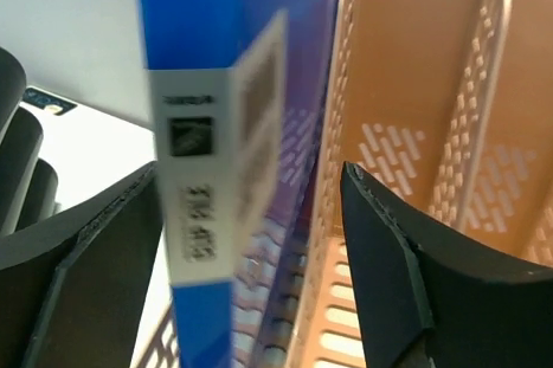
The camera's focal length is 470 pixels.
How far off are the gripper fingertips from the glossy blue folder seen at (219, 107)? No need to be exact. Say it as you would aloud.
four centimetres
